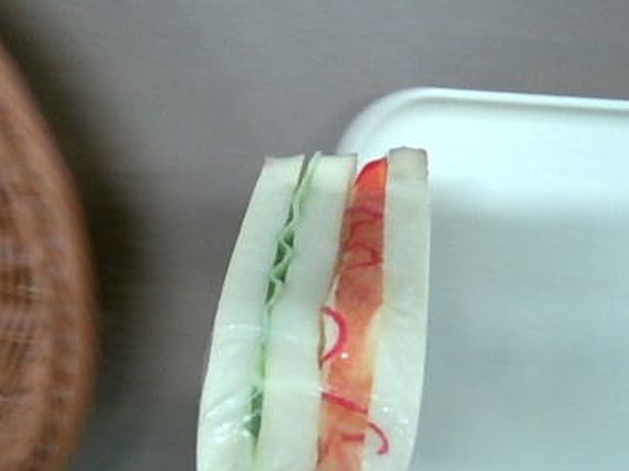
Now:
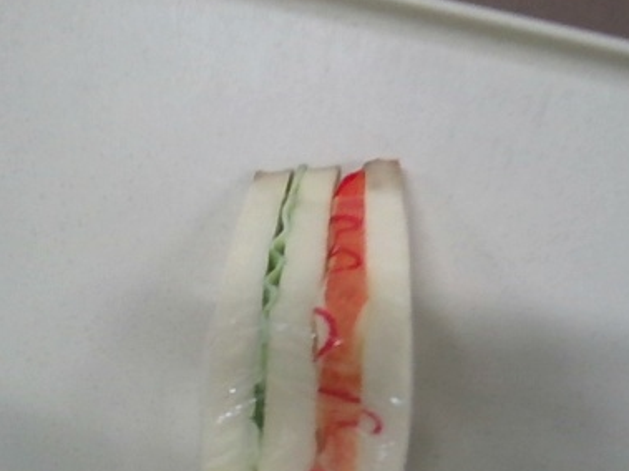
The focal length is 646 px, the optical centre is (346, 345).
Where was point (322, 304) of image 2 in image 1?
moved
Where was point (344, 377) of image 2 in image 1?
moved
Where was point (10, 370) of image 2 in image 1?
[499, 426]
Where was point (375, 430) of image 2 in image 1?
moved
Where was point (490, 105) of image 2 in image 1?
out of view
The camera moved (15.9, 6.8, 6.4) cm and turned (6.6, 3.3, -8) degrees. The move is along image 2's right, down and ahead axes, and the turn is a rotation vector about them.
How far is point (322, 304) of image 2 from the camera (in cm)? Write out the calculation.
In image 1: it moved, so can't triangulate
Depth by eye ≈ 14.6 cm
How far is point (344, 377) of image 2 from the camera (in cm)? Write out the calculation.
In image 1: it moved, so can't triangulate
Depth by eye ≈ 14.2 cm
